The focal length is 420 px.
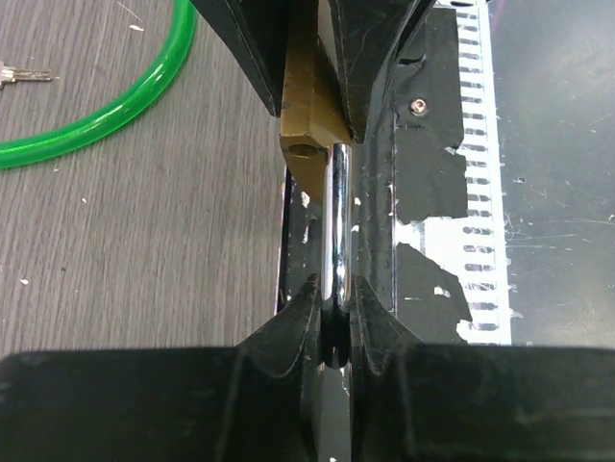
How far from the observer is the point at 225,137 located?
0.804ft

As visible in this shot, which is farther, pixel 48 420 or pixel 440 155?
pixel 440 155

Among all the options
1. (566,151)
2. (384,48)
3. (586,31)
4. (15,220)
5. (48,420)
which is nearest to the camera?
(48,420)

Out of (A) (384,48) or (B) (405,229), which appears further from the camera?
(B) (405,229)

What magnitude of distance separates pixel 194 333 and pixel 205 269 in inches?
1.30

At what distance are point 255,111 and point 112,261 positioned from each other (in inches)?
4.52

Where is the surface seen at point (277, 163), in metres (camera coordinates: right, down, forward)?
(-0.017, -0.039, 0.243)

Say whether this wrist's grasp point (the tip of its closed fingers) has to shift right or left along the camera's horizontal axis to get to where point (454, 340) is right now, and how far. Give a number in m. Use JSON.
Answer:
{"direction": "right", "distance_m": 0.071}

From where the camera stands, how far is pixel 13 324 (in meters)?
0.215

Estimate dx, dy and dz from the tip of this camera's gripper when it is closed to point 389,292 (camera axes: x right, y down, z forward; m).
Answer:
(0.036, 0.015, 0.078)

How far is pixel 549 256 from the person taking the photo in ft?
0.770

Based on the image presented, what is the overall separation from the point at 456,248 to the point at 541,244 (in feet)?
0.175

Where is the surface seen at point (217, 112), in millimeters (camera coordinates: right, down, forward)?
(-52, -70, 249)

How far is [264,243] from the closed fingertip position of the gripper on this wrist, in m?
0.089

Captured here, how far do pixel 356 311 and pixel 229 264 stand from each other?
0.135 metres

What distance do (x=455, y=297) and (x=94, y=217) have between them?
201 mm

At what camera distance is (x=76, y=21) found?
258 millimetres

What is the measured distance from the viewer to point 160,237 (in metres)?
0.229

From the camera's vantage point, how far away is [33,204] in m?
0.230

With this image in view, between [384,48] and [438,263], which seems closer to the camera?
[384,48]

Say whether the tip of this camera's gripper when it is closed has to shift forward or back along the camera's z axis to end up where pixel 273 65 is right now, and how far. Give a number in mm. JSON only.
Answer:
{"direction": "back", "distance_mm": 25}

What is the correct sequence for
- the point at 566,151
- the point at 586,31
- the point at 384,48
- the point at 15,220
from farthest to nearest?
1. the point at 586,31
2. the point at 566,151
3. the point at 15,220
4. the point at 384,48

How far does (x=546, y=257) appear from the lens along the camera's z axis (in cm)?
23.5

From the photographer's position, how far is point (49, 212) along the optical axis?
0.753 feet

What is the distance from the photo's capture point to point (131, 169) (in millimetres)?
238

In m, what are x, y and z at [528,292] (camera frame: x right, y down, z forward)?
(0.128, 0.035, 0.229)

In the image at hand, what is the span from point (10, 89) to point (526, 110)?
1.011ft
